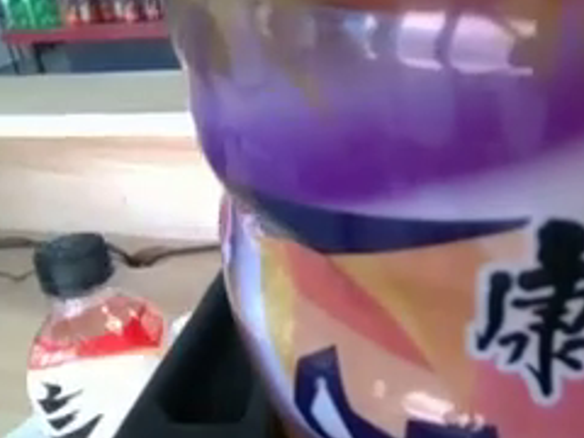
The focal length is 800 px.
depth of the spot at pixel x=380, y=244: 6.2 cm
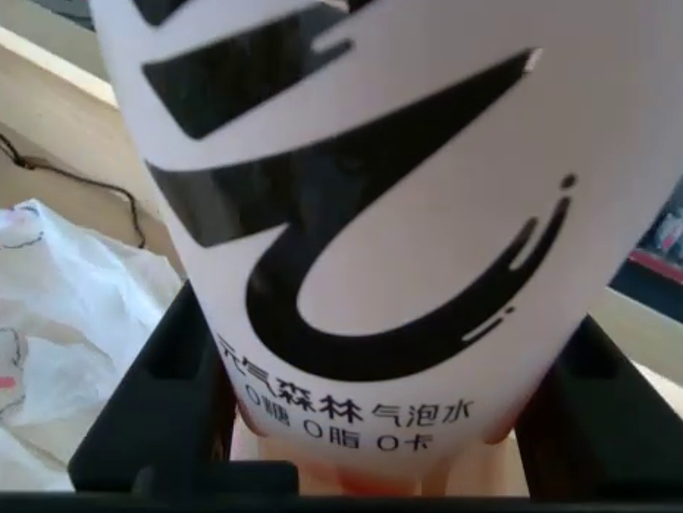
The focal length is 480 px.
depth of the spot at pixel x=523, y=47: 4.2 cm
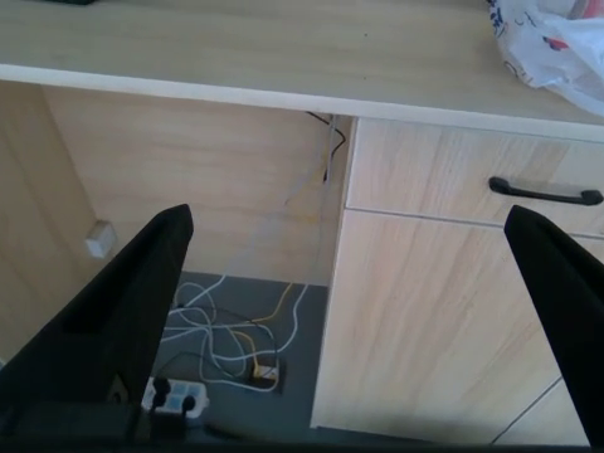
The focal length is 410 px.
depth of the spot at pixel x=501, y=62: 49.6 cm
